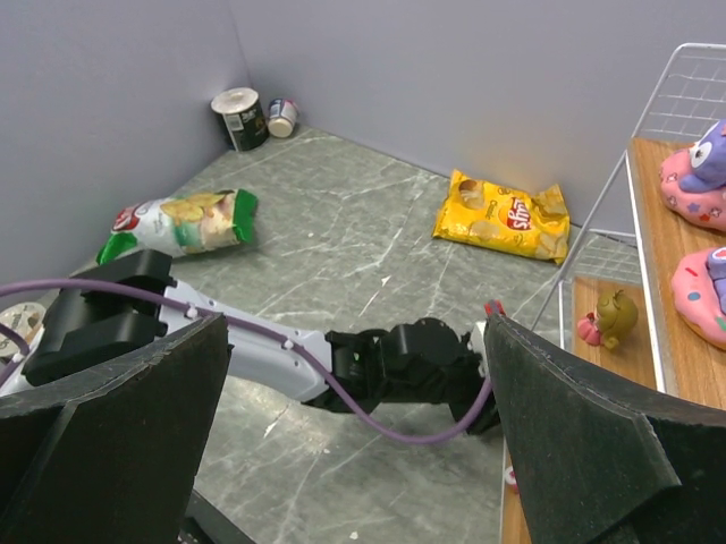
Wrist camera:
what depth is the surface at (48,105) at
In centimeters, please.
70.5 centimeters
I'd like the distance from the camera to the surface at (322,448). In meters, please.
0.604 meters
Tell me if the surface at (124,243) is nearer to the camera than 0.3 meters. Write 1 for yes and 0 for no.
0
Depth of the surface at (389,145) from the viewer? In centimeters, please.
96.4 centimeters
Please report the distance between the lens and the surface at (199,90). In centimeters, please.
92.9 centimeters
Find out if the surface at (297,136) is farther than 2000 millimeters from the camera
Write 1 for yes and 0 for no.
0
